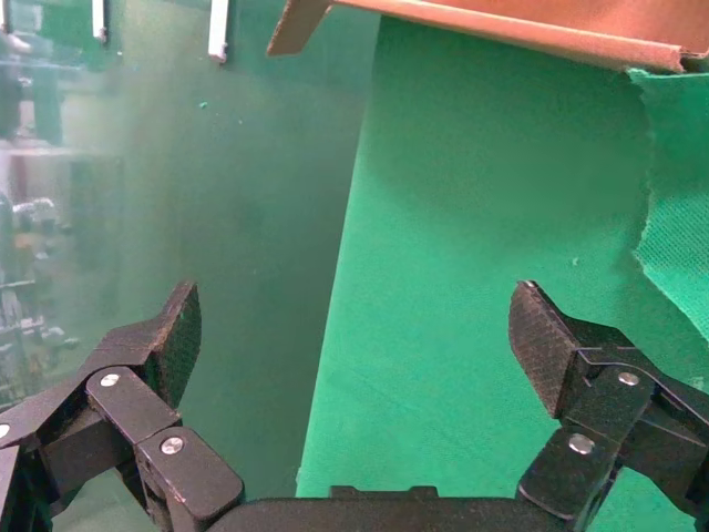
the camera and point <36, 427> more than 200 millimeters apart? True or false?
false
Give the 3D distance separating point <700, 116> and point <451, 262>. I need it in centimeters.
approximately 12.8 centimeters
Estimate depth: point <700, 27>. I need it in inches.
approximately 7.5 inches
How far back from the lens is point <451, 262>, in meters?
approximately 0.279 meters
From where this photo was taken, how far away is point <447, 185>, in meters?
approximately 0.271 meters
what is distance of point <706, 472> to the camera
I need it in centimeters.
approximately 9.8 centimeters
